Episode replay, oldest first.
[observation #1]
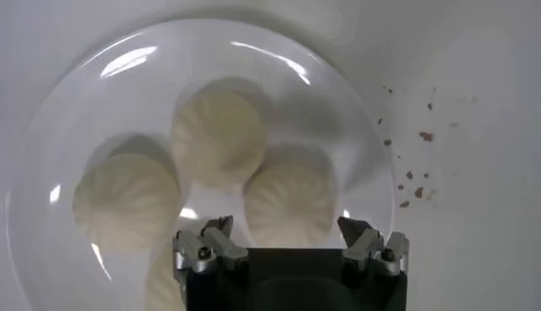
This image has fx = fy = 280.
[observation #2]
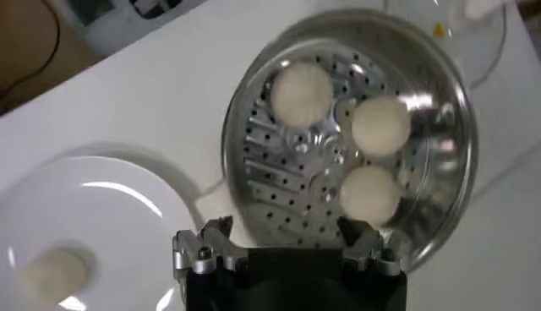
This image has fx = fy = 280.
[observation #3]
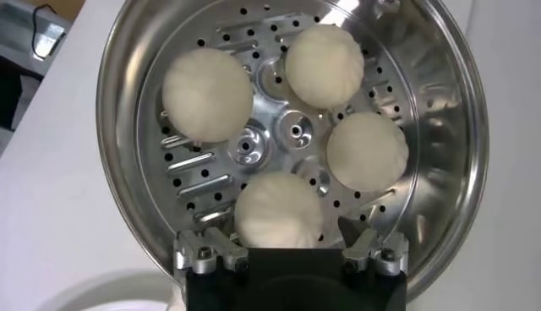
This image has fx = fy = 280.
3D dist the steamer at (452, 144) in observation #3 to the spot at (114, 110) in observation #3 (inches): 11.3
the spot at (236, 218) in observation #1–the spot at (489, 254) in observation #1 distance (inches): 10.4
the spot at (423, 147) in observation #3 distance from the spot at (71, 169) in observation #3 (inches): 16.5
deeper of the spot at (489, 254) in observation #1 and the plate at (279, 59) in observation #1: spot at (489, 254) in observation #1
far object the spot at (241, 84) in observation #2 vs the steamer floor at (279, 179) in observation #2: steamer floor at (279, 179) in observation #2
